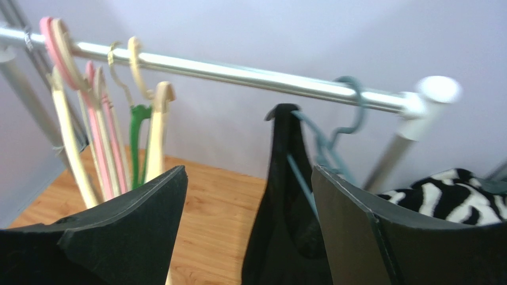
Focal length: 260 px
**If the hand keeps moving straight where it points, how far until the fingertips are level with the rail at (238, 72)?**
About 5.2 in.

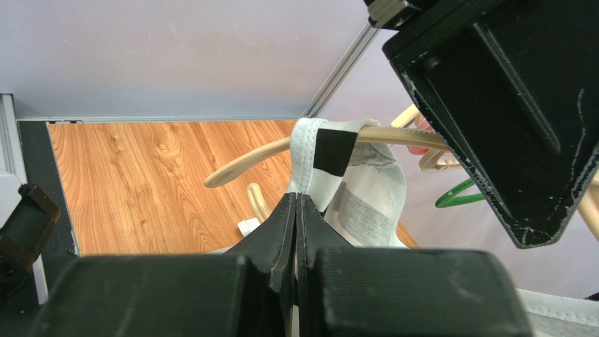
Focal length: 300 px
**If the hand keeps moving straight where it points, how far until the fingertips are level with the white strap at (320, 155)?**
About 0.4 in.

